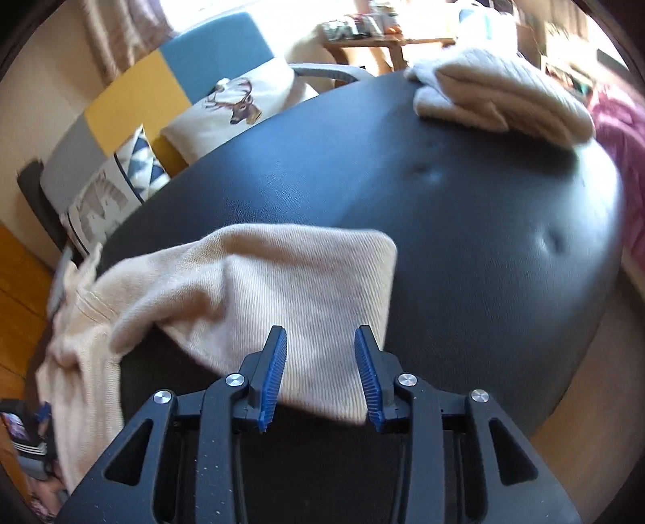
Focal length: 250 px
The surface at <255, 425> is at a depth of 6.4 cm.
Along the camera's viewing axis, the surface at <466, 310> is 13.6 cm out.
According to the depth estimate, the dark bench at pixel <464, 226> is 16.6 cm from the camera.
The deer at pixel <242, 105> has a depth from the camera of 62.8 cm.
